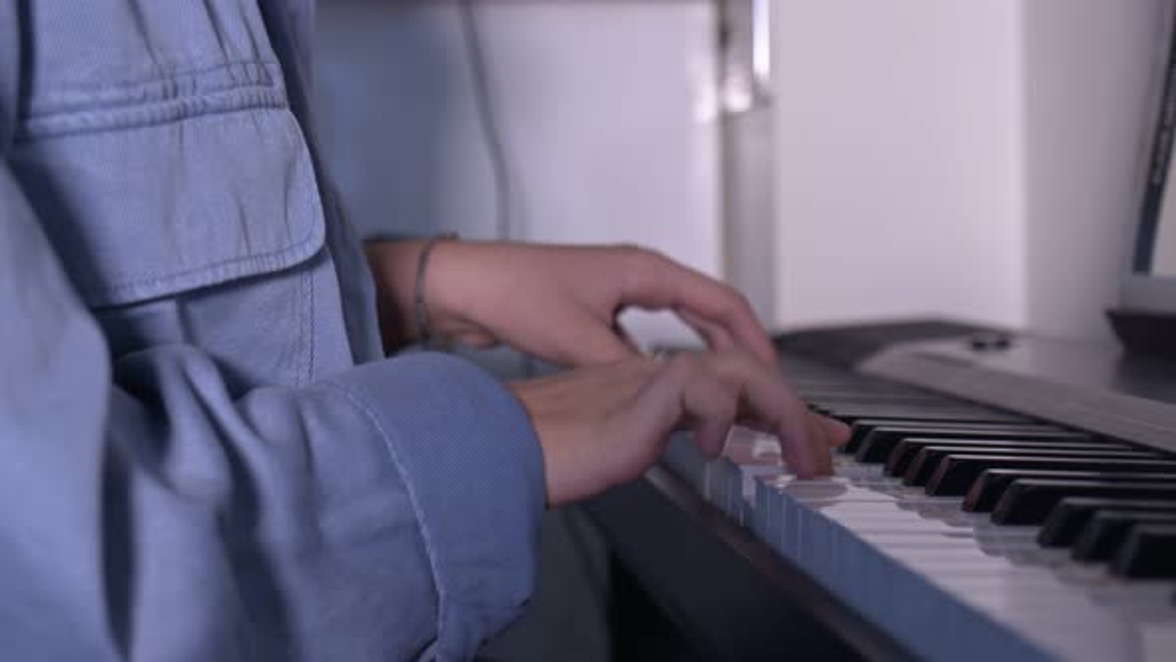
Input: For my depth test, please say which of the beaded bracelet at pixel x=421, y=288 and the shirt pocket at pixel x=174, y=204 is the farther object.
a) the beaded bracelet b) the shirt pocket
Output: a) the beaded bracelet
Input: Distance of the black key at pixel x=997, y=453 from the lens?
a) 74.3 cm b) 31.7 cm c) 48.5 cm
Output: a) 74.3 cm
